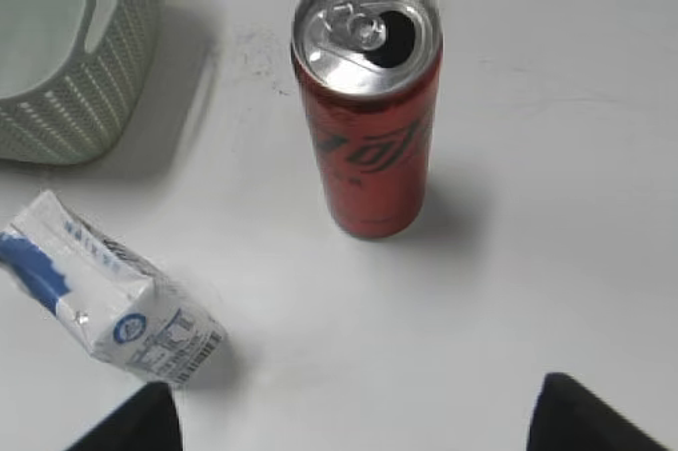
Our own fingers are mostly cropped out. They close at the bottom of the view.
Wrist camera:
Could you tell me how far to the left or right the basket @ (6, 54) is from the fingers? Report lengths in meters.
left: 0.206 meters
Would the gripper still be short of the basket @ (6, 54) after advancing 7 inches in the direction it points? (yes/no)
yes
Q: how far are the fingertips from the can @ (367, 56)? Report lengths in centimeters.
about 15.6 centimeters
